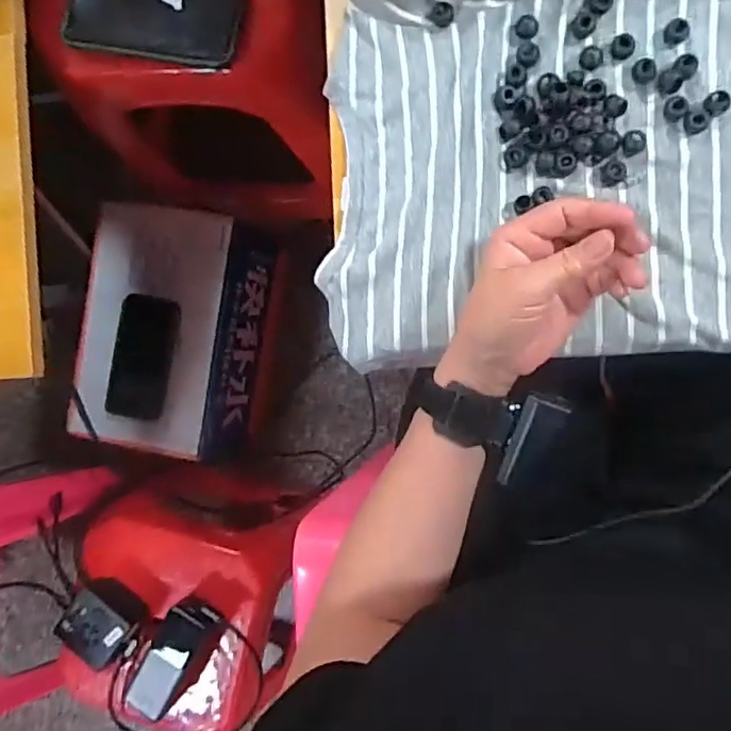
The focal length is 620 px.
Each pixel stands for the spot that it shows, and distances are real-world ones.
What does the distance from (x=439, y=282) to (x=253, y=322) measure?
1.744 ft

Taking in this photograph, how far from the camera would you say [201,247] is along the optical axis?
2.748ft

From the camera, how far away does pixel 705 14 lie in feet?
1.31

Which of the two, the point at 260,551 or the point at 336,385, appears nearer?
the point at 260,551

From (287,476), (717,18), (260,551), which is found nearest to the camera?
(717,18)

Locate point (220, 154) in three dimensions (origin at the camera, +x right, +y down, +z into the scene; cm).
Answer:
(-19.1, -27.9, 83.3)

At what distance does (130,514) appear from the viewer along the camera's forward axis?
2.623 feet

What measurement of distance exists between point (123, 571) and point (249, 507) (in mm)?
183

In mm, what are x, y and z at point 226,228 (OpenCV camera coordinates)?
(-183, -181, 829)

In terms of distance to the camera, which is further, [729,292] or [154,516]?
[154,516]

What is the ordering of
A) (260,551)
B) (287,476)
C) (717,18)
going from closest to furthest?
(717,18) < (260,551) < (287,476)

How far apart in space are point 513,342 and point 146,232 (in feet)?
2.10

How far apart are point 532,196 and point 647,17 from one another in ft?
0.46

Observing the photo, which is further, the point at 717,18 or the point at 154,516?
the point at 154,516

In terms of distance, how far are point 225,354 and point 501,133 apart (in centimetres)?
54.1

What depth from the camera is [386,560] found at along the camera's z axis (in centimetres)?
41.8

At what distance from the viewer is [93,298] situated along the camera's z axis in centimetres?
87.1

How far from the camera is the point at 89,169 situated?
34.67 inches

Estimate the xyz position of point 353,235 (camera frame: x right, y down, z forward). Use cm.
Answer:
(-0.8, -9.4, 45.1)

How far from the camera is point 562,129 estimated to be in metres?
0.41

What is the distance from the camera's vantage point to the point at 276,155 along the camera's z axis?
2.944 ft

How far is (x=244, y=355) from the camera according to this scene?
0.92m

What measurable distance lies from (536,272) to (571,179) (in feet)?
0.31
